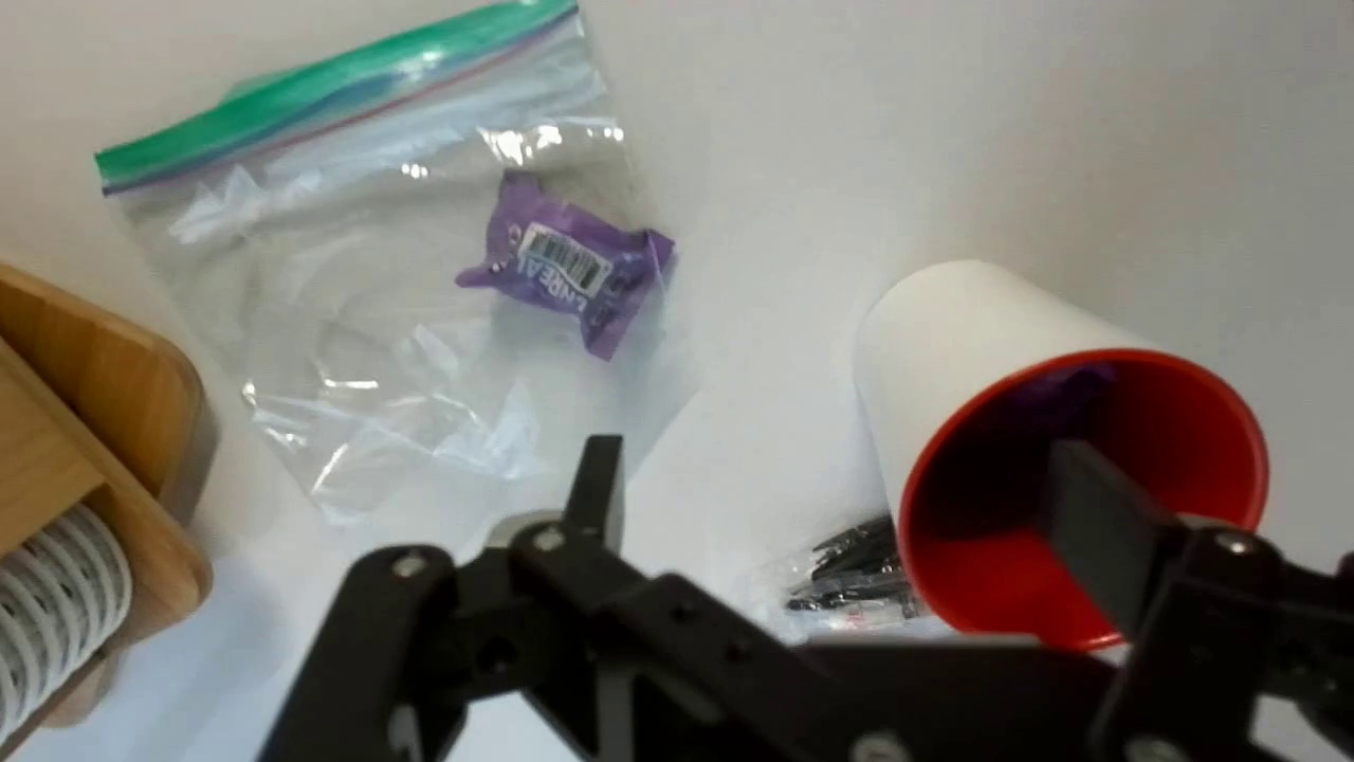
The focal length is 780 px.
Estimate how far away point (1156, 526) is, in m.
0.125
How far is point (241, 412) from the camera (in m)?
0.308
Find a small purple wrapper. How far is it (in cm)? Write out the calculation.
Position in the image: (566, 262)
Edges: (489, 225), (642, 302)
Span in the image = sqrt((642 - 489)^2 + (302 - 225)^2) = 171 px
True span ≈ 5.8 cm
Depth = focal length * true span / span in the image = 780 * 5.8 / 171 = 26.5 cm
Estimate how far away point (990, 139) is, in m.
0.255
